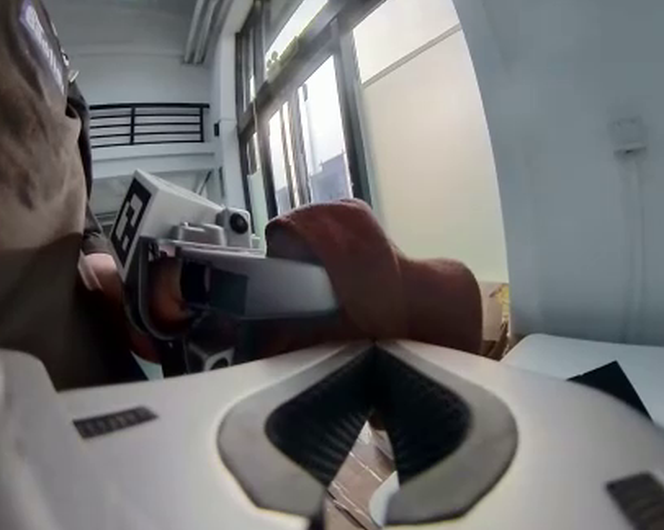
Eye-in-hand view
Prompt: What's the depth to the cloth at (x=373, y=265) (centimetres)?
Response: 11.3 centimetres.

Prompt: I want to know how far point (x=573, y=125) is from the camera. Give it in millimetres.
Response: 372 millimetres.

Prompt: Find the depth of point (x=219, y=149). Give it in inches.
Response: 126.8 inches.

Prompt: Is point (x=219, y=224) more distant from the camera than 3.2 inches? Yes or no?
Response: Yes.

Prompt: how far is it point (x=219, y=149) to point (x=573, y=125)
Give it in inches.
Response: 151.8 inches.

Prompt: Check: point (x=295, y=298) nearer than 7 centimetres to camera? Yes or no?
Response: No.

